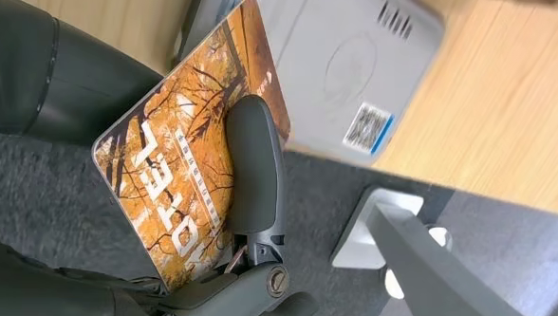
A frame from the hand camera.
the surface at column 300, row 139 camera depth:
8.8 inches
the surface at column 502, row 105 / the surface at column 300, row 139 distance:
8.2 inches
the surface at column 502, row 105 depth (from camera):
13.8 inches
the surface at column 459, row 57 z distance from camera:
11.9 inches
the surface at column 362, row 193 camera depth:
68.8 inches
